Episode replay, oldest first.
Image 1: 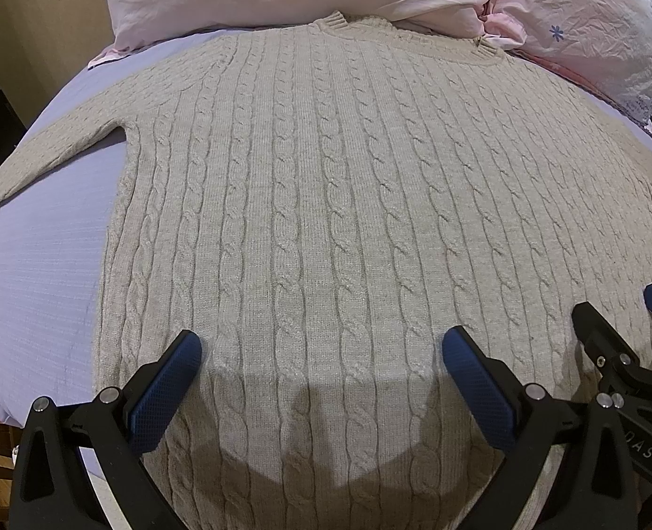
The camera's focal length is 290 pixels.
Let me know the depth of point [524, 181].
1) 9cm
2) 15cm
2
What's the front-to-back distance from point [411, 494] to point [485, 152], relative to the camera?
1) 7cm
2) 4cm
1
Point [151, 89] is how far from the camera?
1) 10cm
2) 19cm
2
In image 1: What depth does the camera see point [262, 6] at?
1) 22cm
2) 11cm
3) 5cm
1
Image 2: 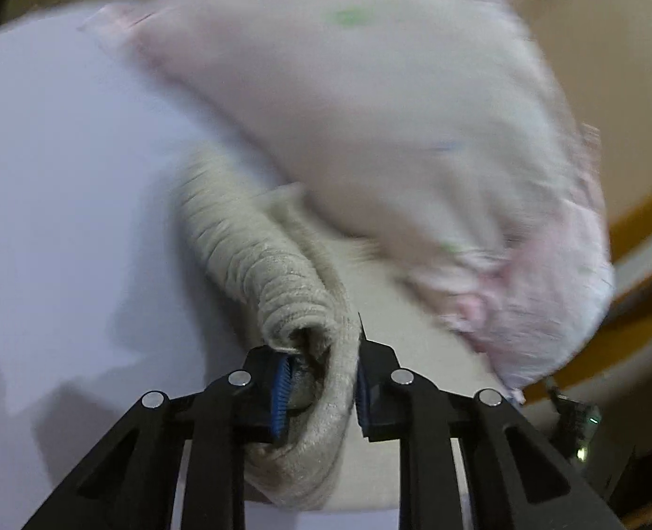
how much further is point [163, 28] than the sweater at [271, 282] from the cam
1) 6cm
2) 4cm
2
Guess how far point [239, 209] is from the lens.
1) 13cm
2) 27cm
1
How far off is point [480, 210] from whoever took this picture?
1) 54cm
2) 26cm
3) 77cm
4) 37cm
2
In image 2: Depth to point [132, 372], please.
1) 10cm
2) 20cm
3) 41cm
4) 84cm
1
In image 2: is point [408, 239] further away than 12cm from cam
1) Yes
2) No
1
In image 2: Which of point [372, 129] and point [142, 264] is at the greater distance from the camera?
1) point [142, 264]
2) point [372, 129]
2
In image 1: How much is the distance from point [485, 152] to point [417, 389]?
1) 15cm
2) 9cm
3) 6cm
1
